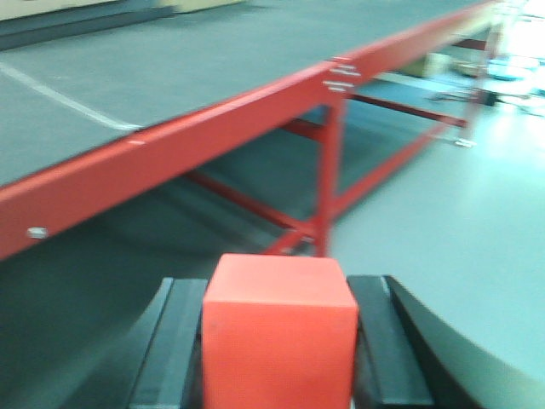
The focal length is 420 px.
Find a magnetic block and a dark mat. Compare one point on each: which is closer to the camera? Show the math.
Magnetic block: at (278, 336), depth ≈ 9.7 cm
Dark mat: at (214, 60), depth ≈ 109.7 cm
Comparison: 9.7 < 109.7
Closer to the camera: magnetic block
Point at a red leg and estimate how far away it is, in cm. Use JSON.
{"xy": [331, 170], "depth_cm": 126.1}
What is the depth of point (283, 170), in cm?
209.3
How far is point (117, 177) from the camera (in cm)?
70.9
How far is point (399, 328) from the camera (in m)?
0.095
